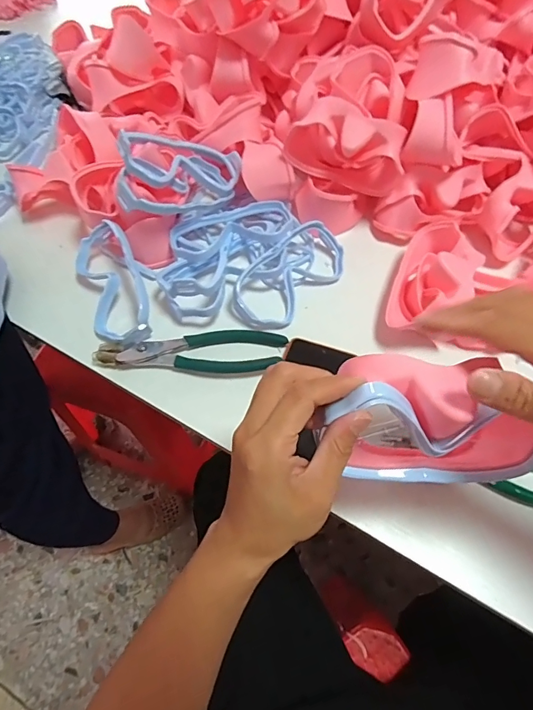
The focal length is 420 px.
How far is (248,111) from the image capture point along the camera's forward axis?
54.4cm

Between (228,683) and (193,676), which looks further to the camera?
(228,683)

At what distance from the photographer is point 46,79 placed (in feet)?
2.42

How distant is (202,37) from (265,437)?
0.58m

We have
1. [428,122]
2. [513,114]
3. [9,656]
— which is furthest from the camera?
[9,656]

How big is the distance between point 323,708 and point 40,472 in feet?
1.66

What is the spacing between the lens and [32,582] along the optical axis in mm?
1077

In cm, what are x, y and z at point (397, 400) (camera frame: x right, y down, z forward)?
(7.8, 2.7, 24.9)

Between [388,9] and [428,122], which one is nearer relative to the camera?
[428,122]

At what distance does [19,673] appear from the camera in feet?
3.20

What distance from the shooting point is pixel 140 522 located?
1.05m

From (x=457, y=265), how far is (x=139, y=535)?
3.201 feet

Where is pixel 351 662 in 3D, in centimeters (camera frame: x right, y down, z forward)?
(11.2, 40.3, 54.8)

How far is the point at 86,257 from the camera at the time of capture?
50.6 centimetres

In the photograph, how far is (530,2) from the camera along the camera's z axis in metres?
0.53

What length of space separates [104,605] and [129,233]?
3.168ft

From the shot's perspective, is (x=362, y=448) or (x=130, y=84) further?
(x=130, y=84)

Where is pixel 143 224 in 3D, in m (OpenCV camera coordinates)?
(-0.146, -0.155, 0.498)

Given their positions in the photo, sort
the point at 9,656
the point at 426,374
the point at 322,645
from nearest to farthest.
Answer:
the point at 426,374, the point at 322,645, the point at 9,656

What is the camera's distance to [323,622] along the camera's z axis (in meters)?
0.56

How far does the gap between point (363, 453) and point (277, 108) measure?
556 mm

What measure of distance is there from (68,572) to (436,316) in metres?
1.17

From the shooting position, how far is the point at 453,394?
240 mm
